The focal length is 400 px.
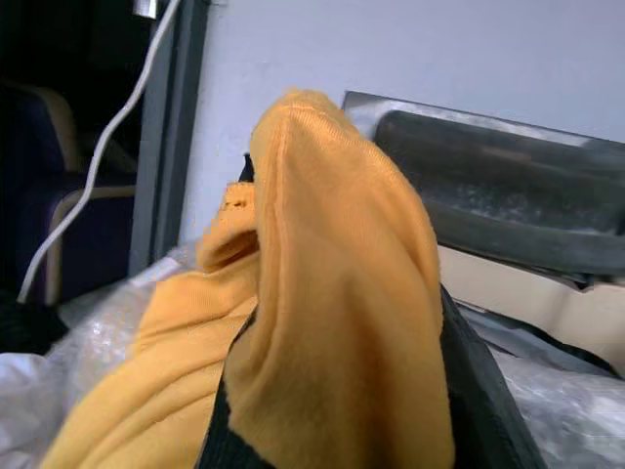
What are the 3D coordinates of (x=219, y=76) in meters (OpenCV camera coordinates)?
(-0.184, -0.295, 0.768)

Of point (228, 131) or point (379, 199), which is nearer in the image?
point (379, 199)

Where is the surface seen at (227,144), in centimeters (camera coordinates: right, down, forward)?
(-17.1, -16.7, 77.9)

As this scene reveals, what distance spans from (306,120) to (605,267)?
0.50m

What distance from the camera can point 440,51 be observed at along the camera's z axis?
645 millimetres

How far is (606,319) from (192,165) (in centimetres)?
71.3

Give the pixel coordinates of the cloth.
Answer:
[332, 294]

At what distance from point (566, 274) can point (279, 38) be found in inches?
23.44

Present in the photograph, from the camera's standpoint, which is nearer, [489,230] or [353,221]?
[353,221]

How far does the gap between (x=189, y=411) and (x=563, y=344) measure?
49.2 centimetres

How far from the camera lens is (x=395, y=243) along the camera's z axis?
6.5 centimetres

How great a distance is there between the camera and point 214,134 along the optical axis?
2.576 feet

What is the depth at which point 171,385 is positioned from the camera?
0.10m

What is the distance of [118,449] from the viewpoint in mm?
91

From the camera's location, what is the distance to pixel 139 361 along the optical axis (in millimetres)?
106

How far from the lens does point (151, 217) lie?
0.80 metres

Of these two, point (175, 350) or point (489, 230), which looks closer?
point (175, 350)

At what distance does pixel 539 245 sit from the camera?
0.47 m
